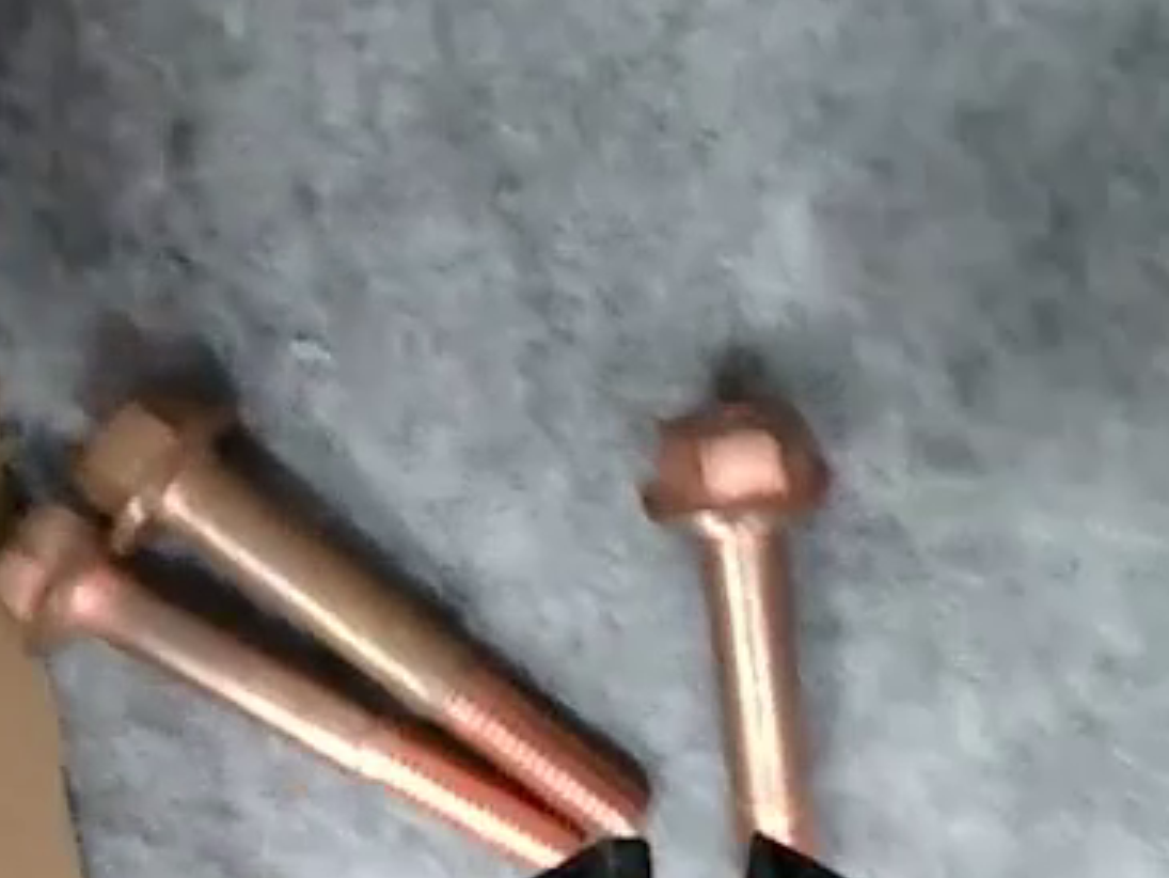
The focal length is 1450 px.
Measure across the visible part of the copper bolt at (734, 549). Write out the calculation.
Actual size ≈ 4.1 cm
Opposite edges: (727, 758), (739, 402)
Apparent size = √((739 − 727)² + (758 − 402)²) = 356 px
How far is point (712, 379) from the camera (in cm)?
15.8
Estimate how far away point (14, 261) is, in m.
0.165
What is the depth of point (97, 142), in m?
0.160
